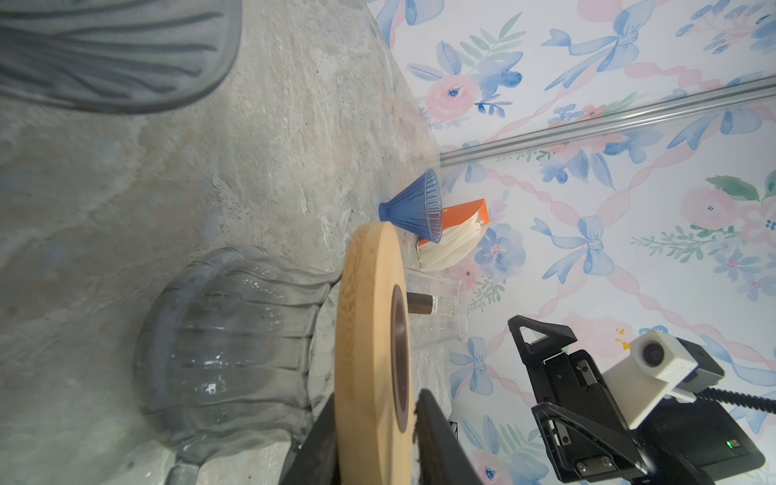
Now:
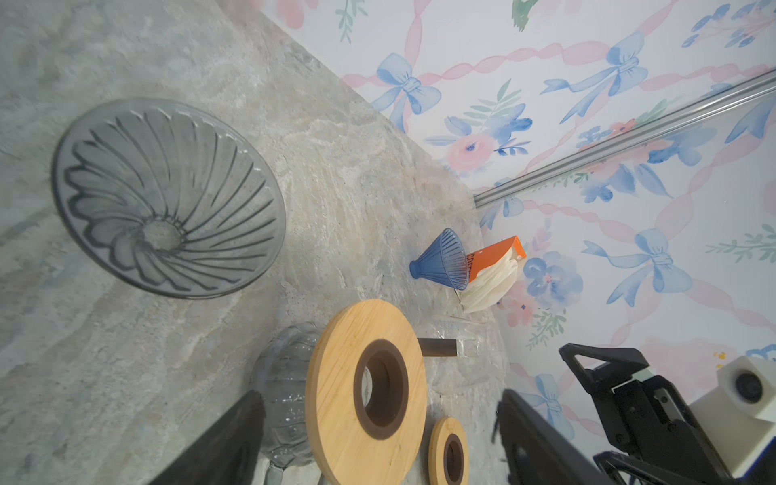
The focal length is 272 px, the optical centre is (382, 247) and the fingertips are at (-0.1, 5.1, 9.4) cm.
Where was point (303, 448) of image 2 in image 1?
[236, 437]
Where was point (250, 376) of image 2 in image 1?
[146, 319]
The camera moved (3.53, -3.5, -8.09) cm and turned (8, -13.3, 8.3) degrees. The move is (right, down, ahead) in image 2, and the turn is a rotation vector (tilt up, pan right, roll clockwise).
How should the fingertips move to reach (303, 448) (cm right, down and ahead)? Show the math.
In image 1: (236, 437)
Lens distortion: small, but non-square pixels can throw off triangulation
Estimated depth: about 20.0 cm
Right of the camera: about -5.8 cm
Down from the camera: about 13.8 cm
From the fingertips = (right, down, depth) - fingertips = (-5.8, 13.8, 20.0) - (-0.1, 5.1, 9.4) = (-5.7, 8.7, 10.6) cm
Would closing now pinch that exact spot? no
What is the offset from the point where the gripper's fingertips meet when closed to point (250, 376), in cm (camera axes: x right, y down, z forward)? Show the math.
In image 1: (146, 319)
Lens distortion: small
Without the rotation = (146, 319) rotated by (-8, 13.3, -8.3) degrees = (244, 374)
Parallax in x = 244 - 250 = -6 px, too small to triangulate
Estimated depth: about 22.1 cm
Right of the camera: about -10.7 cm
Down from the camera: about 9.8 cm
From the fingertips = (right, down, depth) - fingertips = (-10.7, 9.8, 22.1) - (-0.1, 5.1, 9.4) = (-10.6, 4.7, 12.7) cm
Would closing now pinch that exact spot? no
